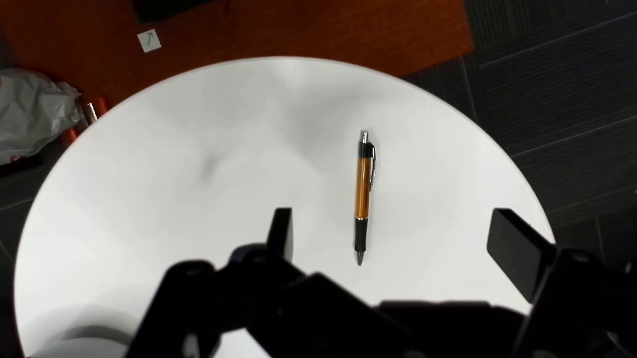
[request] Range to the white round table at x=164, y=224? (in inches)
[reply] 15
